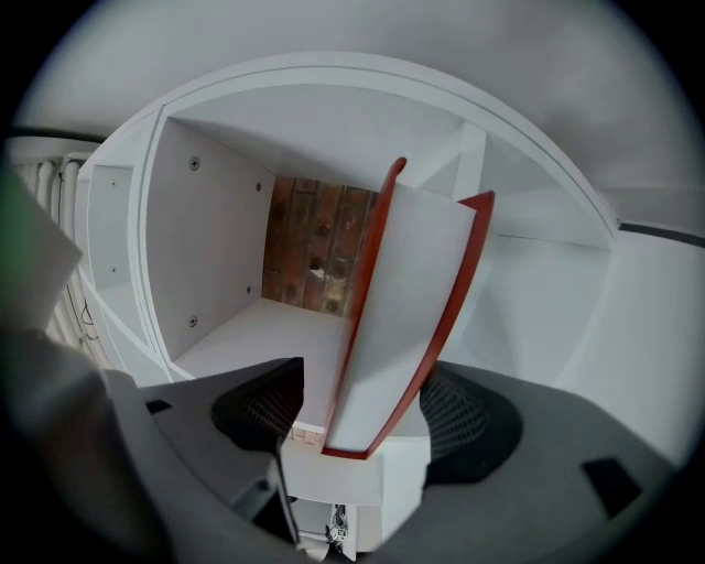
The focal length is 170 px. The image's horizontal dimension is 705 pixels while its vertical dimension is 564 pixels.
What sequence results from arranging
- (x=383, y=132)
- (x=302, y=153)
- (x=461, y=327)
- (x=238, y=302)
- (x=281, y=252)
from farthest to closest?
(x=281, y=252) → (x=461, y=327) → (x=238, y=302) → (x=302, y=153) → (x=383, y=132)

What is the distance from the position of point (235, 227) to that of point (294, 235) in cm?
16.9

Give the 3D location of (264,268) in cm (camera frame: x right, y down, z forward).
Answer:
(-23.7, -3.9, 39.9)

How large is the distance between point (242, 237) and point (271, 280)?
18.9cm

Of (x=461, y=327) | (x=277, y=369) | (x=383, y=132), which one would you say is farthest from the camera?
(x=461, y=327)

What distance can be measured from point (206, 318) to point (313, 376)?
17.1cm

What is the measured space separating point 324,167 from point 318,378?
0.917 feet

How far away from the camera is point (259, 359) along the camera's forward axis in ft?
0.614

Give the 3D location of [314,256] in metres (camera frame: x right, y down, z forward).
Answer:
(-0.100, -0.064, 0.386)

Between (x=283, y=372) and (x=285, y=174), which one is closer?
(x=283, y=372)

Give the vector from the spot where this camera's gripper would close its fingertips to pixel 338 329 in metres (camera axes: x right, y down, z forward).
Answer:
(-0.026, 0.035, 0.199)

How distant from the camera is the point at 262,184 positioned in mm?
241

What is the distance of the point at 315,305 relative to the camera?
423mm

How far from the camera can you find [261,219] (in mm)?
274

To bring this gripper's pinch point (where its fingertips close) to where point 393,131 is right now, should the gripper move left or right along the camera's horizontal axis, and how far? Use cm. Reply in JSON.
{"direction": "right", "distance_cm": 3.4}

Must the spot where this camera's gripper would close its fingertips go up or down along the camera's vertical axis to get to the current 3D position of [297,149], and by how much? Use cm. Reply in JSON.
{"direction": "up", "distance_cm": 20.2}

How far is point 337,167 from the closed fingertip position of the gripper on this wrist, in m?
0.229

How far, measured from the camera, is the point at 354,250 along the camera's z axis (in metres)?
0.378

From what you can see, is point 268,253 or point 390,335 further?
point 268,253

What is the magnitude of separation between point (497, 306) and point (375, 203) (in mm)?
331

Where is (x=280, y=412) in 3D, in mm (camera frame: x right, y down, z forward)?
(-37, 62, 64)

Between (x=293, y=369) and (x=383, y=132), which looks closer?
(x=293, y=369)

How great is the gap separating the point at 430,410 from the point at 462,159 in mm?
127

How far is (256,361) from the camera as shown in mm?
182

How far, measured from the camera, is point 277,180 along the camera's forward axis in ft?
1.084

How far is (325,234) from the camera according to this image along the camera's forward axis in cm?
37.0

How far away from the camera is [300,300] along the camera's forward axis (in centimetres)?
42.1
